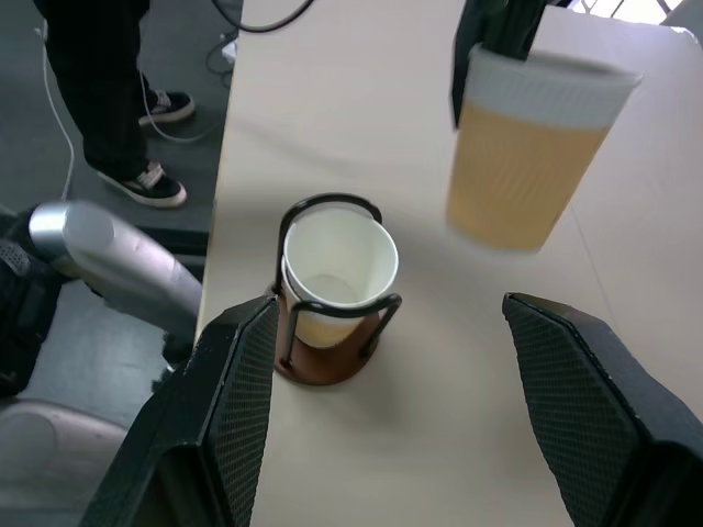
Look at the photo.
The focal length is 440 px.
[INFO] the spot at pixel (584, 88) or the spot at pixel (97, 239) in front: The spot at pixel (584, 88)
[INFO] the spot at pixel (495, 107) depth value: 7.1 in
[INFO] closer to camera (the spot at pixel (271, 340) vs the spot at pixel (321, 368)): The spot at pixel (271, 340)
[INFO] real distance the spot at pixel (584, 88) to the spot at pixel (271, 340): 6.0 in
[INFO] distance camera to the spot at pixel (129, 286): 19.7 in
